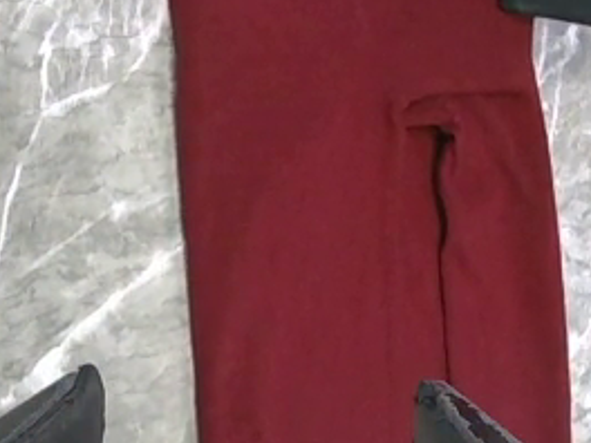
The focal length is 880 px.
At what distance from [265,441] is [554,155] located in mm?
265

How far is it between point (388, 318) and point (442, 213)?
0.221 ft

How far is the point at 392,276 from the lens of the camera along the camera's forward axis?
0.422 metres

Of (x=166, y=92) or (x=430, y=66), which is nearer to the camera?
(x=166, y=92)

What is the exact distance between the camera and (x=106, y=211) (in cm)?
33.4

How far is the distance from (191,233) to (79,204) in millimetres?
47

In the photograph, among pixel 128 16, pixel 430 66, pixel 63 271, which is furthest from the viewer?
pixel 430 66

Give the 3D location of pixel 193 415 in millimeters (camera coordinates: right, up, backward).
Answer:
(-42, -79, -352)

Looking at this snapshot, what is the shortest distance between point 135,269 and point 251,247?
51 mm

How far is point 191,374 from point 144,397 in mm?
23

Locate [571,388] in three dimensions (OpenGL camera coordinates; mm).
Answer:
(167, -101, -525)

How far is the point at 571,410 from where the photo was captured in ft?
1.718

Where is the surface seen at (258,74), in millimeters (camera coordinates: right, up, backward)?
(-16, 61, -372)

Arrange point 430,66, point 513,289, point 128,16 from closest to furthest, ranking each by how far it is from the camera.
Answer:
point 128,16 → point 430,66 → point 513,289

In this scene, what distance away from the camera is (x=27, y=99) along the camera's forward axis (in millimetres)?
317

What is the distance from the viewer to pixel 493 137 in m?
0.474

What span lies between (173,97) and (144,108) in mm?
14

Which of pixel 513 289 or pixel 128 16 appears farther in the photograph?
pixel 513 289

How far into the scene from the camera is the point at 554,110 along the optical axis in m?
0.527

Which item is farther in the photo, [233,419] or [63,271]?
[233,419]

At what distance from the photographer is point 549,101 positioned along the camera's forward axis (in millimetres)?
526

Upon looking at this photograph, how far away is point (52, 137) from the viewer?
0.322 m

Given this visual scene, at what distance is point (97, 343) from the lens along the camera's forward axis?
1.072 ft
